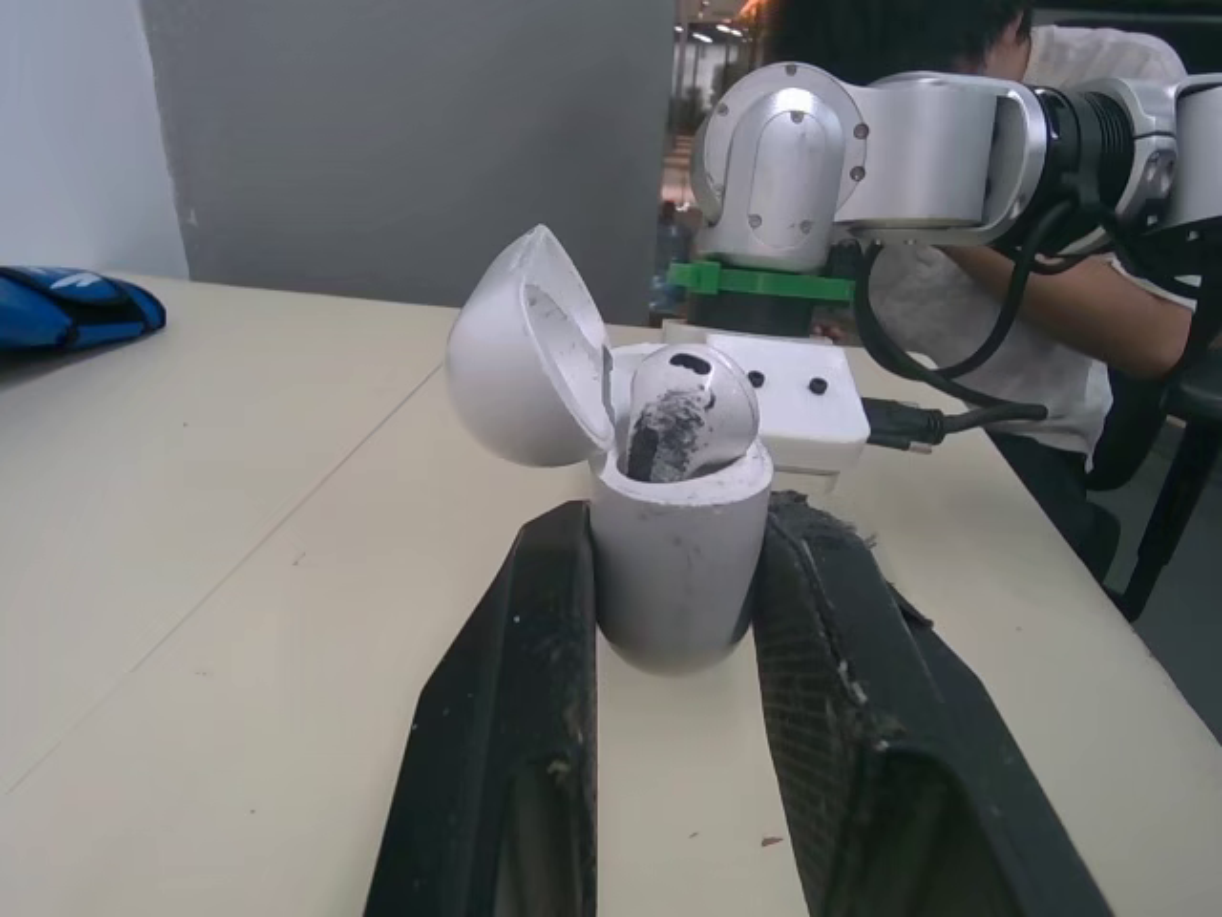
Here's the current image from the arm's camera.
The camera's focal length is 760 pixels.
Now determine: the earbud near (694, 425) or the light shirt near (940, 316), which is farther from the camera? the light shirt
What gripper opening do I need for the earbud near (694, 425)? about 14 mm
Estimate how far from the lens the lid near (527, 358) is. about 75 mm
